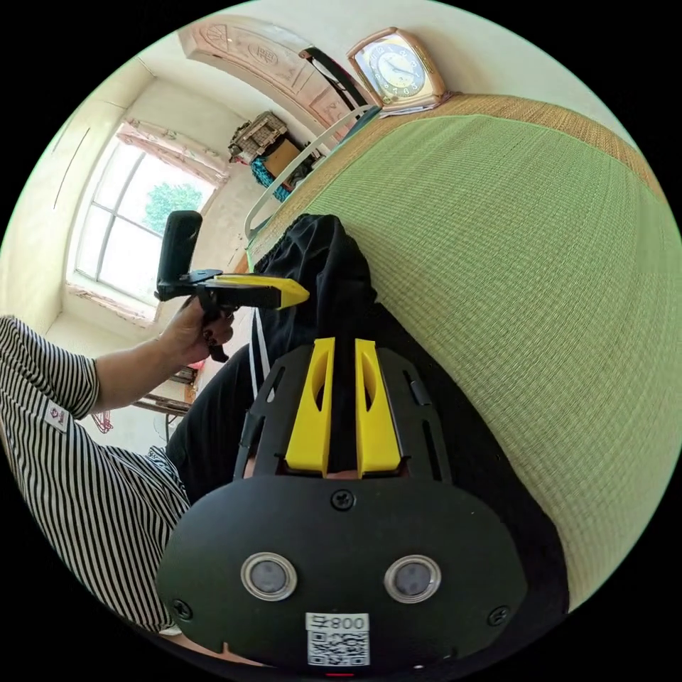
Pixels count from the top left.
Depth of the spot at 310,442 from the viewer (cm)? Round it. 6 centimeters
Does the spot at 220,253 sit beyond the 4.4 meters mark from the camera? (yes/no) No
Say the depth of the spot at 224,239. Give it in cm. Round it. 209 centimeters
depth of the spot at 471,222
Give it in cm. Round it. 17 centimeters
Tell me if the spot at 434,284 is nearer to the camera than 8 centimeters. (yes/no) No
